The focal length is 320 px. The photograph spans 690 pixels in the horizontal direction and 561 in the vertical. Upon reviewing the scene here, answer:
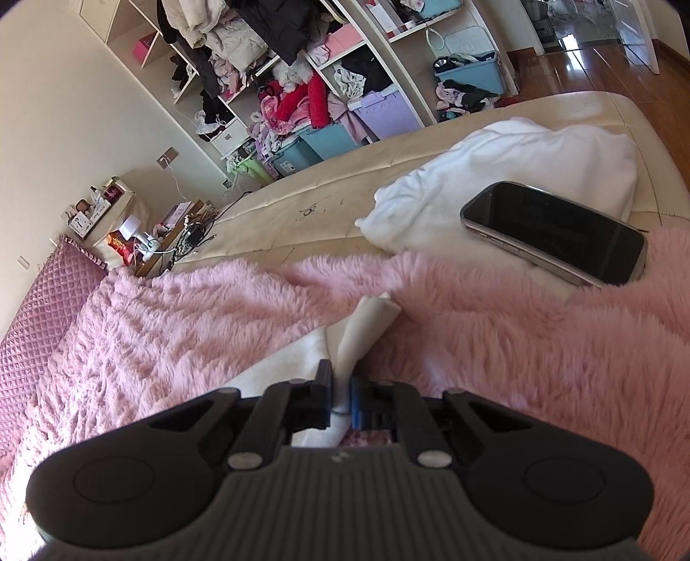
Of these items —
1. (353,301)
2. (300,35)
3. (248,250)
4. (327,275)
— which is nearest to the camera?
(353,301)

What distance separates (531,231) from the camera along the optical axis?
7.83 inches

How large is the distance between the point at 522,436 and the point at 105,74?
9.582ft

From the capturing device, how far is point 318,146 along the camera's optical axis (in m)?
1.771

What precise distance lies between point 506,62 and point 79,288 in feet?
9.095

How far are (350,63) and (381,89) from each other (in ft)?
0.702

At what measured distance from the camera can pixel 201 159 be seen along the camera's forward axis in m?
2.239

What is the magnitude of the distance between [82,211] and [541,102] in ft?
7.424

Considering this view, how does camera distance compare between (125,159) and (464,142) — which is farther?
(125,159)

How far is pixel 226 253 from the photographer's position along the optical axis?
74.8cm

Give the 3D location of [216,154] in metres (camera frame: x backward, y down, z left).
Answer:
(-2.313, -1.097, 0.993)

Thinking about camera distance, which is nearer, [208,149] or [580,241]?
[580,241]

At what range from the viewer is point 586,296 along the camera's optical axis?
0.435ft

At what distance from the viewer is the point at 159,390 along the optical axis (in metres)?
0.332

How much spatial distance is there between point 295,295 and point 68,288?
6.114 feet

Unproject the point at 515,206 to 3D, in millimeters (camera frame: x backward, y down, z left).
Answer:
(-223, -66, -138)

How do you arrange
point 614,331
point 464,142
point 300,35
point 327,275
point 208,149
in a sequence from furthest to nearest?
point 208,149, point 300,35, point 464,142, point 327,275, point 614,331

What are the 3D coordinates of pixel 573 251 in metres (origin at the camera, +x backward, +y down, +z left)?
(-0.169, -0.025, -0.152)

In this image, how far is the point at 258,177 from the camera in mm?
2211

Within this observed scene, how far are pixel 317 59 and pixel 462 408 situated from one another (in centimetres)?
173.1

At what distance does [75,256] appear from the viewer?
1.431m

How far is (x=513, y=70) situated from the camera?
137.9cm
